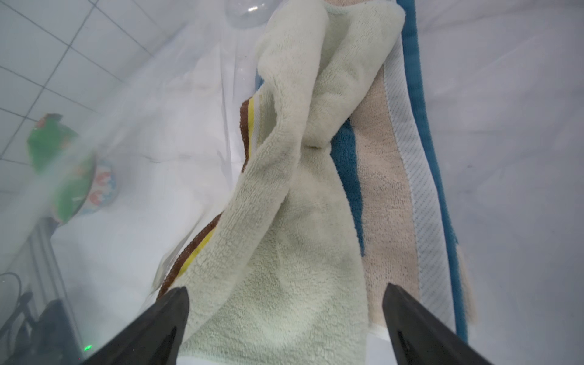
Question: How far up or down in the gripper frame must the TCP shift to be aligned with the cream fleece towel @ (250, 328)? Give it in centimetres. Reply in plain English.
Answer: It's 8 cm down.

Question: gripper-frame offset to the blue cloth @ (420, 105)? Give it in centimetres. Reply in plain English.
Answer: 13 cm to the right, 6 cm up and 15 cm forward from the fingertips.

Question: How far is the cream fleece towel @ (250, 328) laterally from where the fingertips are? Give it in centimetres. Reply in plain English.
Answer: Approximately 3 cm to the left.

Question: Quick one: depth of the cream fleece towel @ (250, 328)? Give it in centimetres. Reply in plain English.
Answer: Close to 16 cm.

